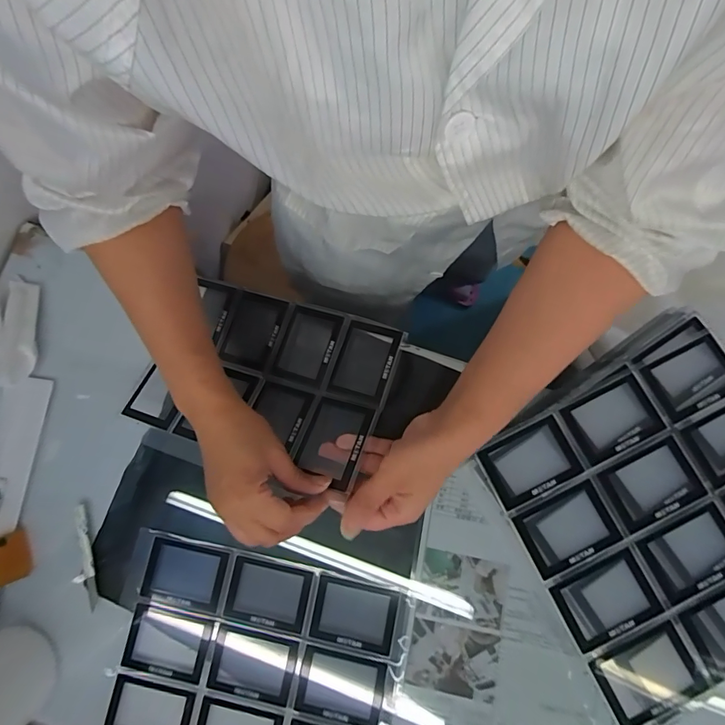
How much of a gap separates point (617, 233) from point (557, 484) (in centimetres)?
25.1

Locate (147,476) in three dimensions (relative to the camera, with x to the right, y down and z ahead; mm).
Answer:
(-248, 130, 497)

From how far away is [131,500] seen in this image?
0.491 meters

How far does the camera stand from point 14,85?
0.191 m

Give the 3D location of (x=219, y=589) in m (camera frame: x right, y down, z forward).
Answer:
(-0.154, 0.241, 0.469)

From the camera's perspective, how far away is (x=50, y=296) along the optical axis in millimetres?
520

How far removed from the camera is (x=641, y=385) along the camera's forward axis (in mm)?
433

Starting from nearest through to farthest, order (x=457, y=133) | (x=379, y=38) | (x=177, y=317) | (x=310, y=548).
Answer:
1. (x=379, y=38)
2. (x=457, y=133)
3. (x=177, y=317)
4. (x=310, y=548)

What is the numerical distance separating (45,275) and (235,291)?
25.8cm

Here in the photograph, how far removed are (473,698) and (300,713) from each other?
0.175 m

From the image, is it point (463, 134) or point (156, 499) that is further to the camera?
point (156, 499)

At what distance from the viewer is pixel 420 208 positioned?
291 millimetres

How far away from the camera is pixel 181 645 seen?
1.525 ft

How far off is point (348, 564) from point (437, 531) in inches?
4.06

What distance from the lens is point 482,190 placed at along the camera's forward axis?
0.283 m

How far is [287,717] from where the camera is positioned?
1.485ft

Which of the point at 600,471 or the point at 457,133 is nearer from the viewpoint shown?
the point at 457,133

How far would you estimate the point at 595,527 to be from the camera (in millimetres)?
420

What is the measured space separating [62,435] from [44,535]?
113mm

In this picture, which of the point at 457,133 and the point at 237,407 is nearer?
the point at 457,133

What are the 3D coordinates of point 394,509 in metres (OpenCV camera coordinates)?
(0.027, 0.121, 0.363)

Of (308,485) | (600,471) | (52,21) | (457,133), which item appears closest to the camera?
(52,21)

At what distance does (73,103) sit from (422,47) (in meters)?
0.161
